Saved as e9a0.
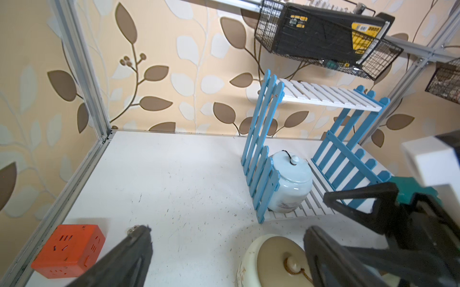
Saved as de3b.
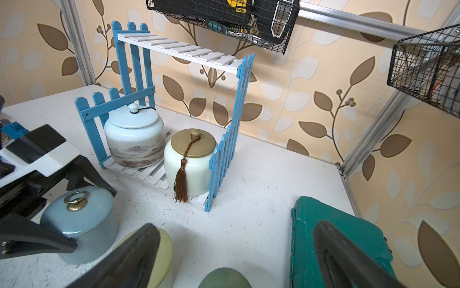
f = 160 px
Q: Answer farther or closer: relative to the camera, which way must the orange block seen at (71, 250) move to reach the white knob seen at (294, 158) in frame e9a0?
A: Farther
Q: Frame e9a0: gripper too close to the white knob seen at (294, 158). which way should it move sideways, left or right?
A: Left
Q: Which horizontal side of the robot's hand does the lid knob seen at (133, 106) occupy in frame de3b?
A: Left
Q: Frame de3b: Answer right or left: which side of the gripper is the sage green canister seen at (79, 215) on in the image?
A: Left
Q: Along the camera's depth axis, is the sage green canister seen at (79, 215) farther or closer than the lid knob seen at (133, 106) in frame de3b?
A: Closer
